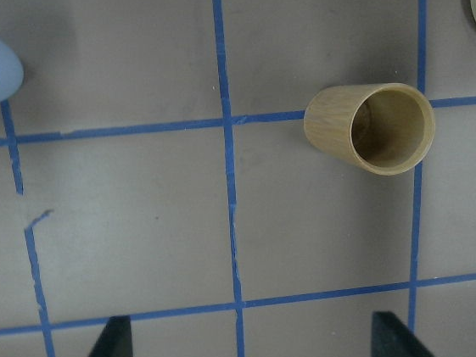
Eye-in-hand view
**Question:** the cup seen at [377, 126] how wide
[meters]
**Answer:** Approx. 0.076 m.

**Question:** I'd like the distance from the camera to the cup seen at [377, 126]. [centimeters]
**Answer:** Approx. 44.2 cm.

